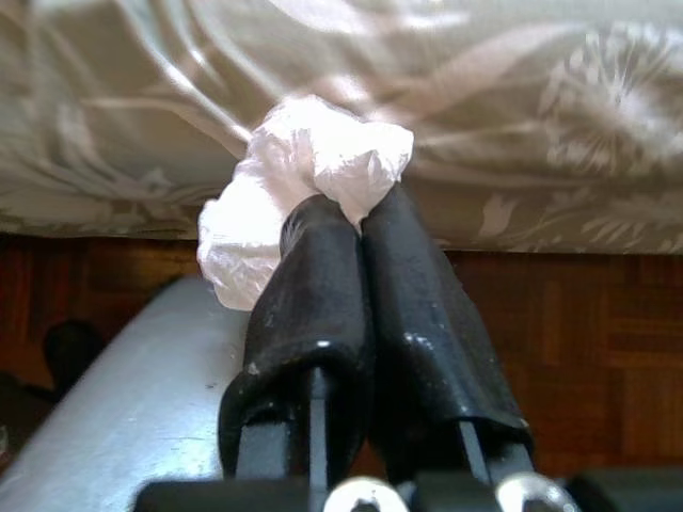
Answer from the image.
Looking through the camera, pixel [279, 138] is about 11.2 cm away.
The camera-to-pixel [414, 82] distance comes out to 22.9 cm.
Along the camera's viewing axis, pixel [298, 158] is 10.7 cm out.
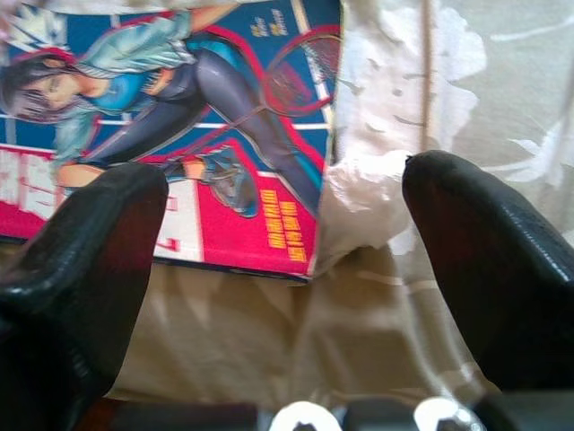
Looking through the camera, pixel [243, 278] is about 17.4 cm away.
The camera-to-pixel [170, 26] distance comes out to 21.6 cm.
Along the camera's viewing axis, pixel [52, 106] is 21.1 cm out.
